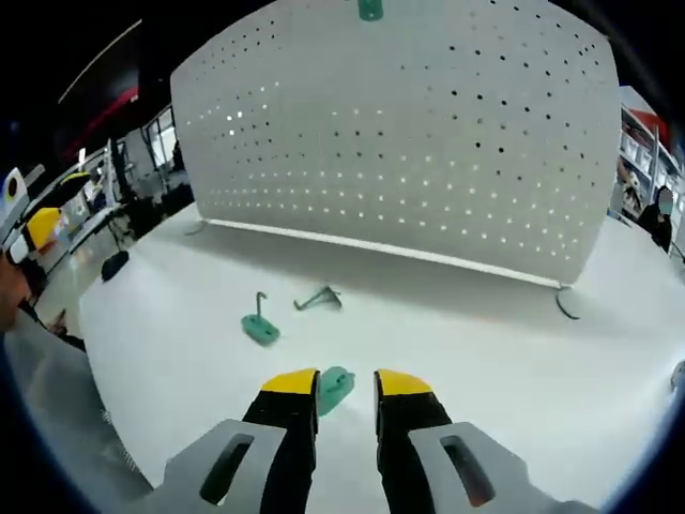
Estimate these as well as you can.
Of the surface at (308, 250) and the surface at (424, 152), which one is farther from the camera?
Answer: The surface at (308, 250), by depth.
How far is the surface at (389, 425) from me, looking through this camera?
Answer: I'd estimate 6.3 cm.
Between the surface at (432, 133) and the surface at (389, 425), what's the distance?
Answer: It's about 23.9 cm.
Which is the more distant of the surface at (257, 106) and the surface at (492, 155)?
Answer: The surface at (257, 106), by depth.
